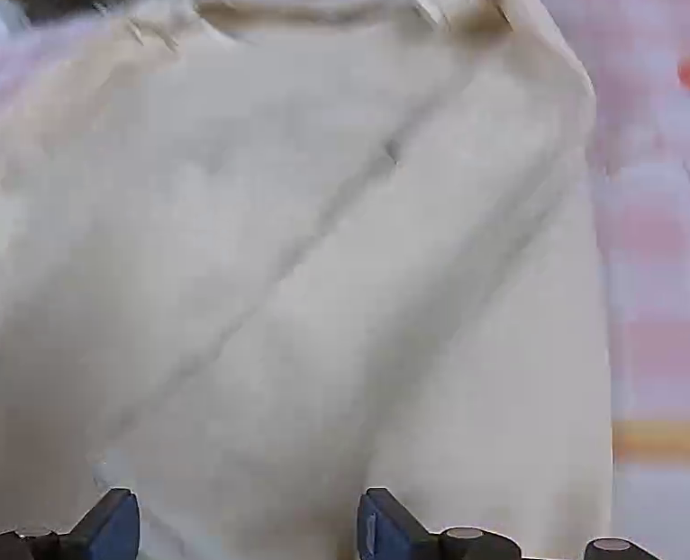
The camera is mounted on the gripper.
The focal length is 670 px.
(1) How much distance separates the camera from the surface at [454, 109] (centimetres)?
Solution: ~30.9 centimetres
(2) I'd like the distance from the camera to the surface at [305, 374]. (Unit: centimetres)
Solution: ~23.4 centimetres
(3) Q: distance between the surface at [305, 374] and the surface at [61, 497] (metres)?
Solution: ~0.100 metres
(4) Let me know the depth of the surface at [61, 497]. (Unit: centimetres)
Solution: ~21.9 centimetres
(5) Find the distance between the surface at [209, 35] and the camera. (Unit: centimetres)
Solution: ~41.1 centimetres
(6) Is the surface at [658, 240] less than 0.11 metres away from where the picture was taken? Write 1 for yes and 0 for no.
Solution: 0
